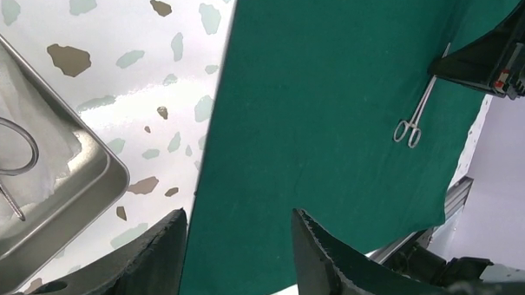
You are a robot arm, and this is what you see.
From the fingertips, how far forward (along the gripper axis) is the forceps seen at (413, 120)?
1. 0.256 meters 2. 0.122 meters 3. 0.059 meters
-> 1.
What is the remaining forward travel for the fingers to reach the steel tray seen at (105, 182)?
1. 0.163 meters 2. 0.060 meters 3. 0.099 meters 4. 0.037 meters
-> 4.
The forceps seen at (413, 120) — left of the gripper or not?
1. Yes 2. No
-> 2.
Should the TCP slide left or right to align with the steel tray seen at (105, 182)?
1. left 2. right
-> 1.
